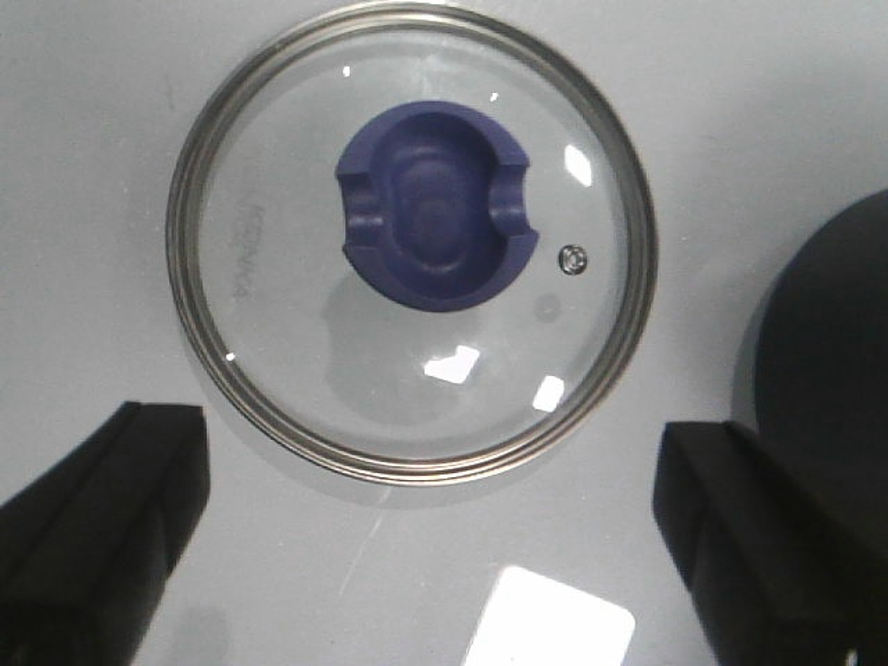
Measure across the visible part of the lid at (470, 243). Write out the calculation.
Real size ≈ 17.4 cm
Opposite edges: (168, 243), (654, 243)
Apparent size = 654 − 168 = 486 px
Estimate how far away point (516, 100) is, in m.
0.261
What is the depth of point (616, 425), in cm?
25.4
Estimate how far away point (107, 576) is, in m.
0.071
